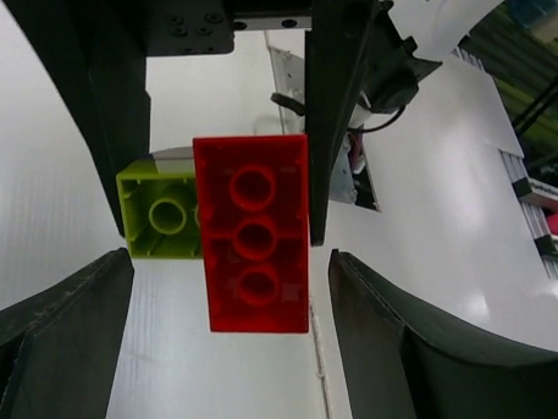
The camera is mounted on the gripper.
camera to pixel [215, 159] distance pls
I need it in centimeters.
around 13.7cm

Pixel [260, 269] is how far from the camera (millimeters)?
around 145mm

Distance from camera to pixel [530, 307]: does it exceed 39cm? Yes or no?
yes

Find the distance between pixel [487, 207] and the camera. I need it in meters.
around 0.756m

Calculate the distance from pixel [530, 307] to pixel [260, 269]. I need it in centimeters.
around 67.6cm

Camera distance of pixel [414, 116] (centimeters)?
around 73.7cm

